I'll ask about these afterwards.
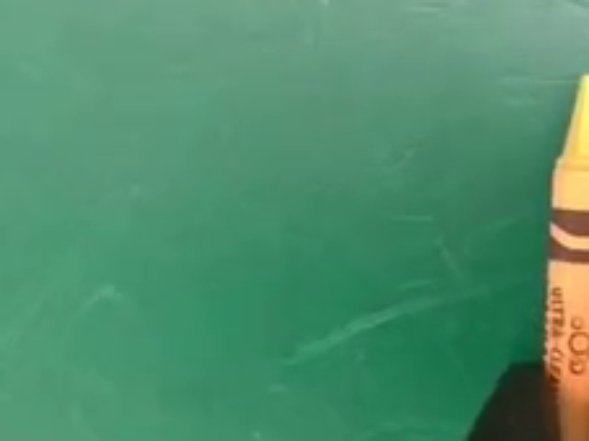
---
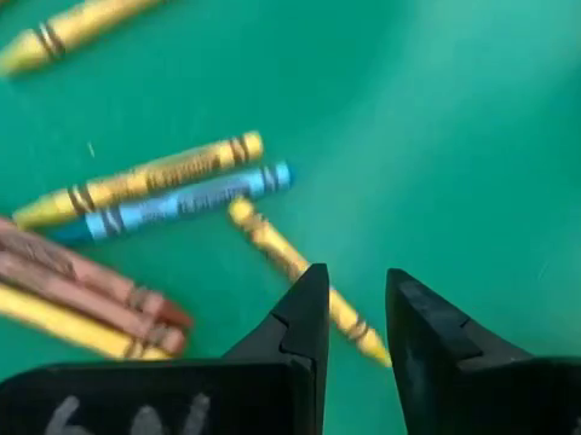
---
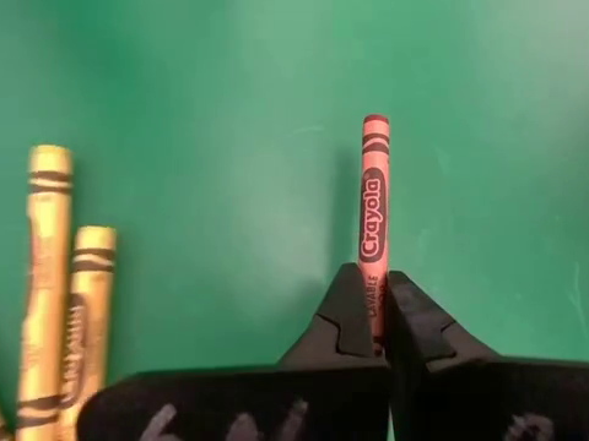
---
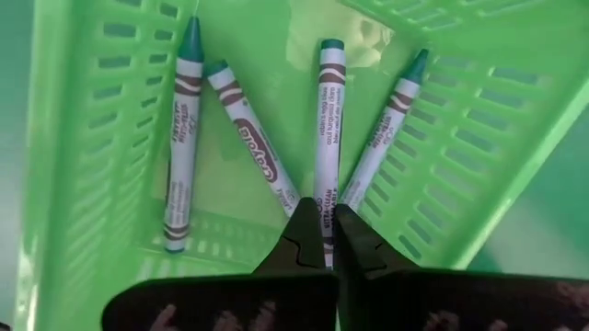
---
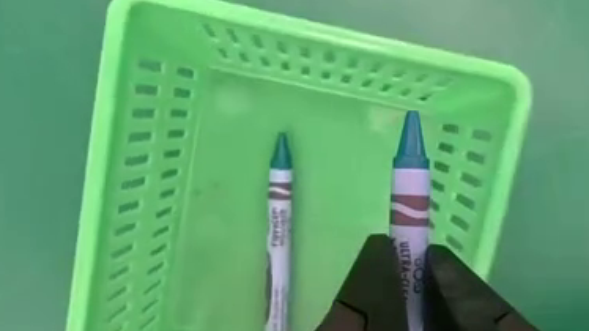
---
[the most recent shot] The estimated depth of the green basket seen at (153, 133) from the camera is 16.0 centimeters.
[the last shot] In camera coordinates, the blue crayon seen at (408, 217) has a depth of 10.4 centimeters.
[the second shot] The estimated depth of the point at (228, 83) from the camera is 19.8 centimeters.
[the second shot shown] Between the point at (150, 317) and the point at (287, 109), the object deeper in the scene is the point at (287, 109).
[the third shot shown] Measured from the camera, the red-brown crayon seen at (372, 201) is 11.4 centimeters away.
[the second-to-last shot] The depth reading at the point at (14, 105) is 10.1 centimeters.
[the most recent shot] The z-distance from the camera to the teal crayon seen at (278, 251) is 18.7 centimeters.
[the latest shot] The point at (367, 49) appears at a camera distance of 13.0 centimeters.
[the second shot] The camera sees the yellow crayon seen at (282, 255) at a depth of 17.8 centimeters.
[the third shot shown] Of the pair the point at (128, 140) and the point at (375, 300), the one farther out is the point at (128, 140).
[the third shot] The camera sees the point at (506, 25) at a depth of 18.8 centimeters.
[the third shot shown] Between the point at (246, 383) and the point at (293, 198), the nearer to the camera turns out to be the point at (246, 383).
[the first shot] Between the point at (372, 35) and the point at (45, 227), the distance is 4.7 centimeters.
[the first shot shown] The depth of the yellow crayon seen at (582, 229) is 9.0 centimeters.
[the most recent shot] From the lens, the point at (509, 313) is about 7.1 centimeters away.
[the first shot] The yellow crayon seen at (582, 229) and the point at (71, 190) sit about 6.2 centimeters from each other.
